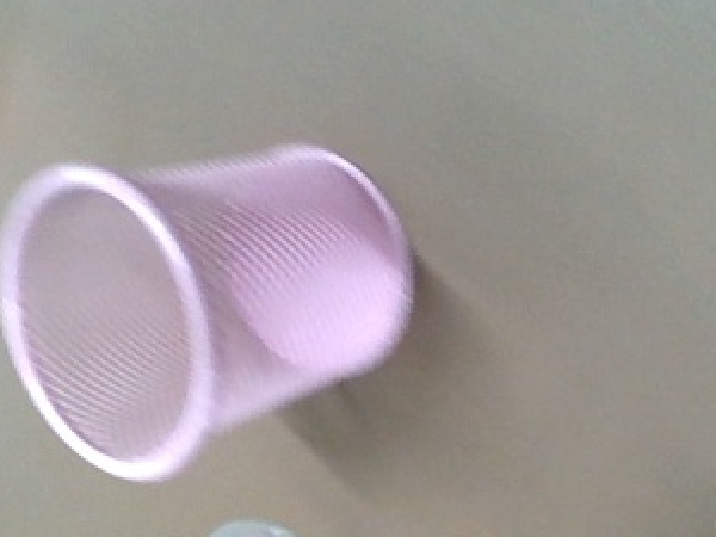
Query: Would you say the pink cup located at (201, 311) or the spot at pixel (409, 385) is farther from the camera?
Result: the spot at pixel (409, 385)
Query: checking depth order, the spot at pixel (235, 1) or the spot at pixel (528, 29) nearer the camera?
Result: the spot at pixel (528, 29)
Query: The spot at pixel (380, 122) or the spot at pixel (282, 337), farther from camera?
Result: the spot at pixel (380, 122)
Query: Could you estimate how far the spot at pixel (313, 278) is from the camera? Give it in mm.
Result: 284 millimetres
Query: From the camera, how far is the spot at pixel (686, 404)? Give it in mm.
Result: 265 millimetres
